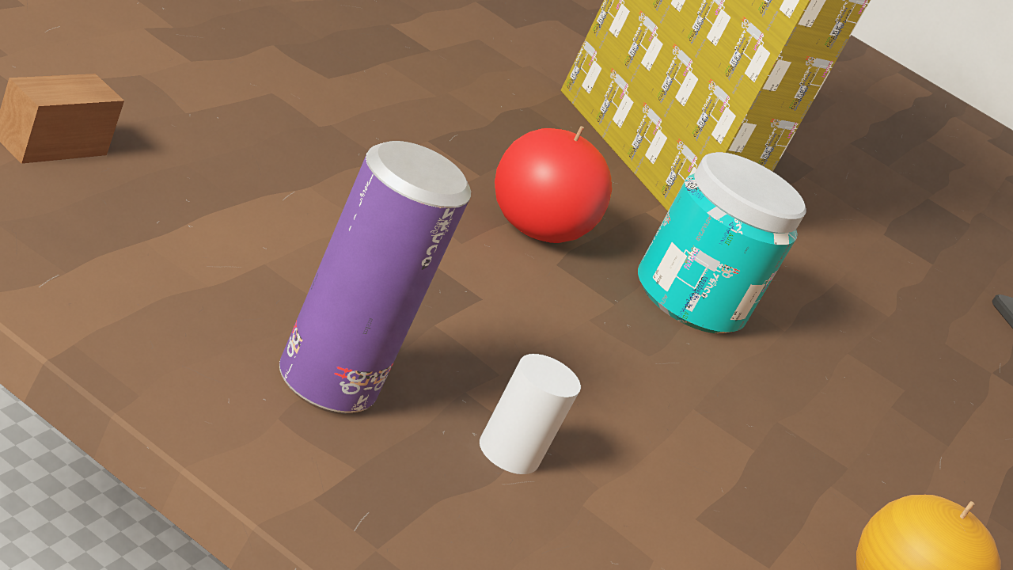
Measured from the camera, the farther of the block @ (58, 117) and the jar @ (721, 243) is the jar.
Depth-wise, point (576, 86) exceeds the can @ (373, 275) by 0.530 meters.
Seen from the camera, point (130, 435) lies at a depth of 0.688 meters.
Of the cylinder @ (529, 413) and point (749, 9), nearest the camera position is the cylinder @ (529, 413).
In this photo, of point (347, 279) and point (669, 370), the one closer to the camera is point (347, 279).
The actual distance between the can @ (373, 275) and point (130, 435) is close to 0.133 meters.
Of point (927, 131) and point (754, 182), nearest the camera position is point (754, 182).
